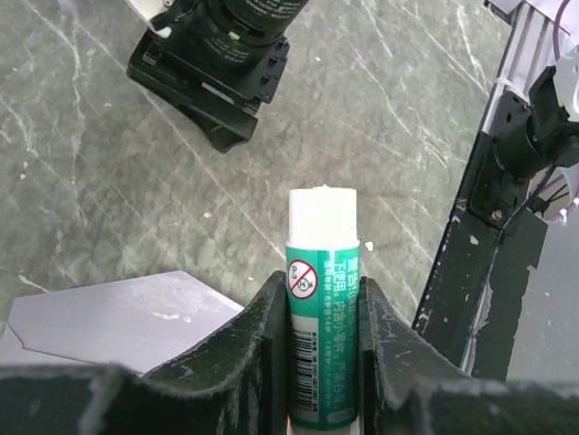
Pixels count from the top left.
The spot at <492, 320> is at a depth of 48 cm.
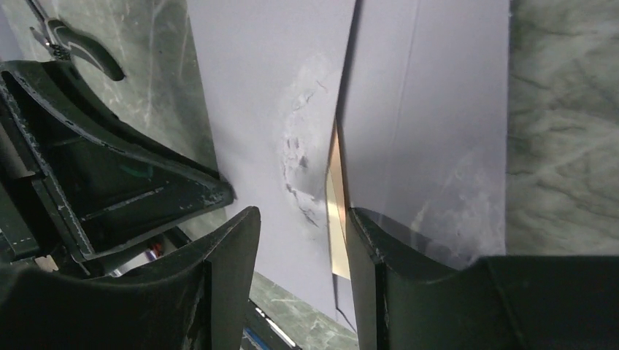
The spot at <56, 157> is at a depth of 15 cm.
